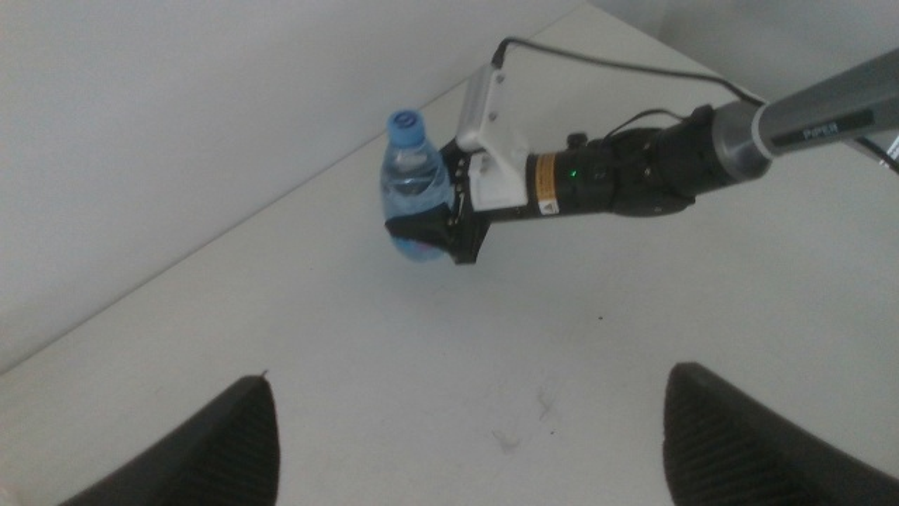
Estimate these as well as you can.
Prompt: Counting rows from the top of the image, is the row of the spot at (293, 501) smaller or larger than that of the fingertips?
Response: larger

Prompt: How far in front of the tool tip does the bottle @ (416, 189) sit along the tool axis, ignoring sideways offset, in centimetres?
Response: around 41.9cm

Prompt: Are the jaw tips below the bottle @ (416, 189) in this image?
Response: yes

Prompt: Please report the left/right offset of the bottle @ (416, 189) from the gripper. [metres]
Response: 0.031m to the left

